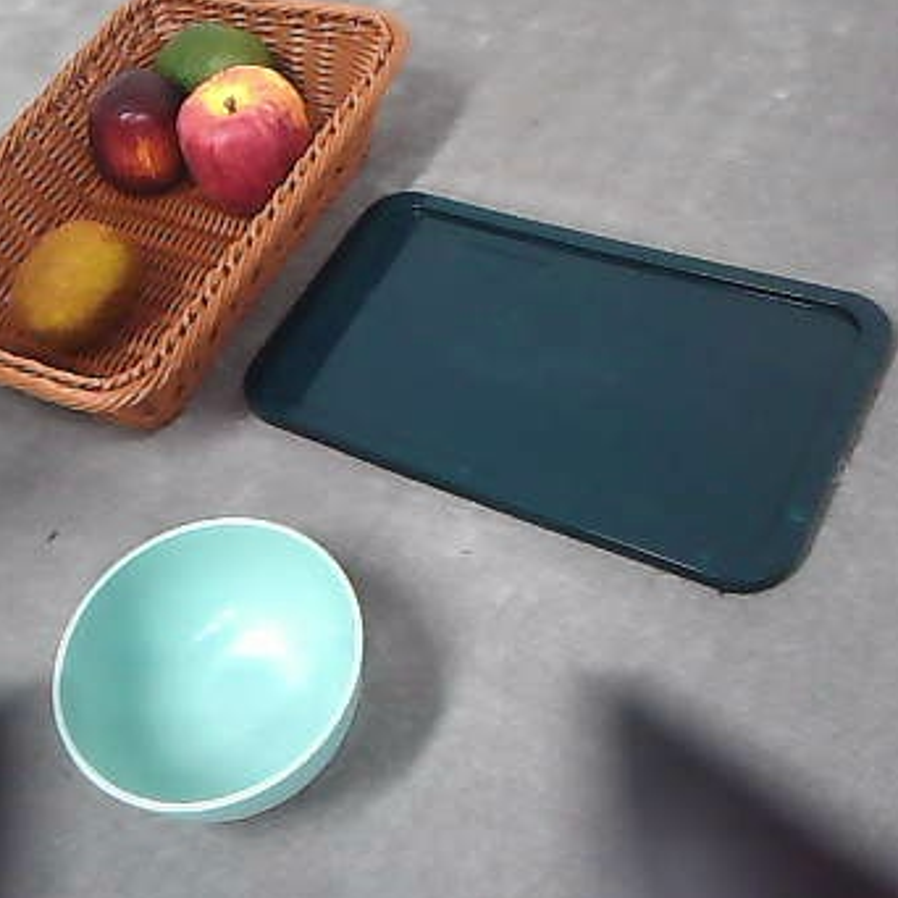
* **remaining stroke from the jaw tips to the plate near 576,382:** 41 cm
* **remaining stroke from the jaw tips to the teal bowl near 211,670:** 31 cm
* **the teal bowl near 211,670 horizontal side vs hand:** Left
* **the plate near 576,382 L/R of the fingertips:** Right
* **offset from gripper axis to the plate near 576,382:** 12 cm right, then 11 cm down
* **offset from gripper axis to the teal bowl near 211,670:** 4 cm left, then 20 cm down
